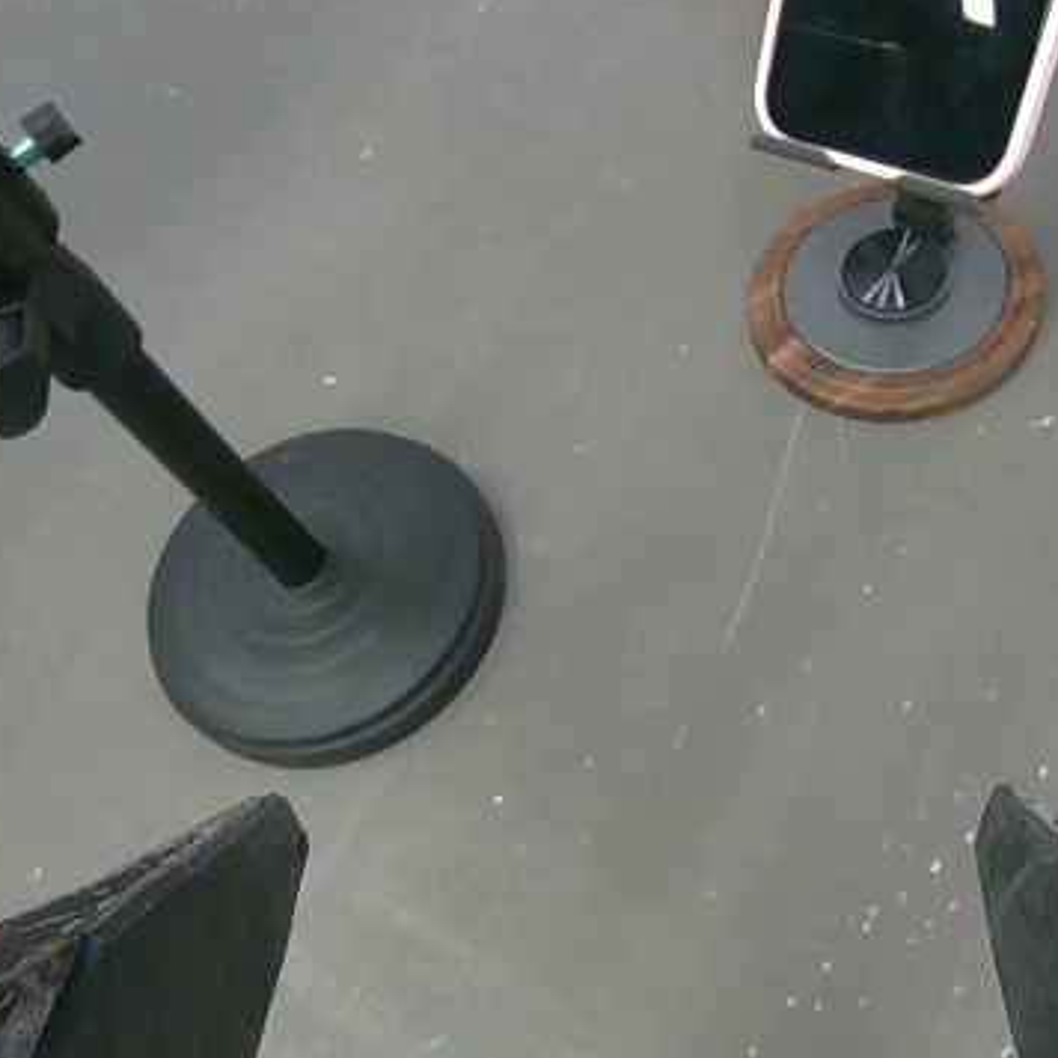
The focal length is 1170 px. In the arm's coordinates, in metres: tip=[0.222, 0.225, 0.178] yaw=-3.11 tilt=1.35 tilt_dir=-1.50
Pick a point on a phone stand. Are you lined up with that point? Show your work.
Phone stand: at (328, 586)
Where the gripper would land if lowered vertically: (750, 1035)
Gap right in the image ≈ -0.120 m
Gap up in the image ≈ 0.128 m
Image right, in the arm's axes = (cos(yaw), sin(yaw)) = (cos(-3.11), sin(-3.11)) = (-1.000, -0.032)
Image up, in the arm's axes = (-sin(yaw), cos(yaw)) = (0.032, -1.000)
Move = gap right × image right + gap up × image up = -0.120 × (-1.000, -0.032) + 0.128 × (0.032, -1.000) = (0.124, -0.124) m
New position = tip + move = (0.222, 0.225) + (0.124, -0.124) = (0.346, 0.101) m
Distance to move = √(0.124² + (-0.124)²) = 0.175 m
Lined up (within 0.02 m)? 0.175 ≥ 0.02, so no
